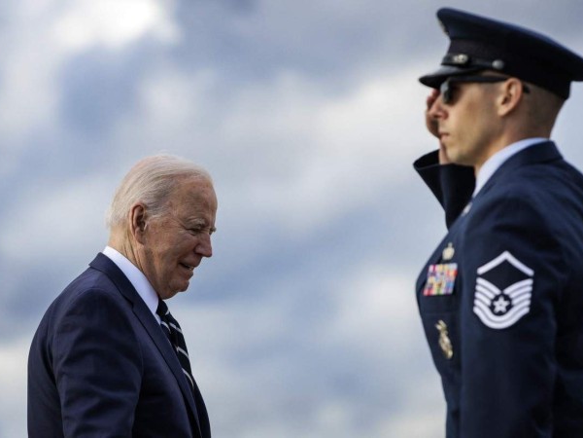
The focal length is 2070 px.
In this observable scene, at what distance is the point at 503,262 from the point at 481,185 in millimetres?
743

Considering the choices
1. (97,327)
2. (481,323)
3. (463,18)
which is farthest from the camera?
(97,327)

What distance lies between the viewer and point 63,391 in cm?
994

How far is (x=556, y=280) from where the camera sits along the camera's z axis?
6.92 meters

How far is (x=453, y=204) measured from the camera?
339 inches

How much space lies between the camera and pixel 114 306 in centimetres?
1036

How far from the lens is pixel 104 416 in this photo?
9.66 metres

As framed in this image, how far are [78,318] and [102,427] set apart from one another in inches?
29.6

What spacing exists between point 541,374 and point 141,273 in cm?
486

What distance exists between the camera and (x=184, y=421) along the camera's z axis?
10.4 metres

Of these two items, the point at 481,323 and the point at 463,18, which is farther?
the point at 463,18

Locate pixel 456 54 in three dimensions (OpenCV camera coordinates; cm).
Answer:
(64, -64, 805)

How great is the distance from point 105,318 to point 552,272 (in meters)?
3.80

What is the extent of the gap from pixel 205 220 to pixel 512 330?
5301 millimetres

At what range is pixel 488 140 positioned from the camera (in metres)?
7.51

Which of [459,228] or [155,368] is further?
[155,368]

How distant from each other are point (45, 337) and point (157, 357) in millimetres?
583

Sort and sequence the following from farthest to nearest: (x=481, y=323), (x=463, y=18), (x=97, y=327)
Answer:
(x=97, y=327) > (x=463, y=18) > (x=481, y=323)

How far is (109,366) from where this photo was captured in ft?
32.6

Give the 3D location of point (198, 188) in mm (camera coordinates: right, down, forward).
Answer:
(-531, -175, 11860)

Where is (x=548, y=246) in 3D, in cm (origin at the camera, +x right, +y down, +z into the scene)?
(87, 9, 698)

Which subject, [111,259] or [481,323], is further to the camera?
[111,259]

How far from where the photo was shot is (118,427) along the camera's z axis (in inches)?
379
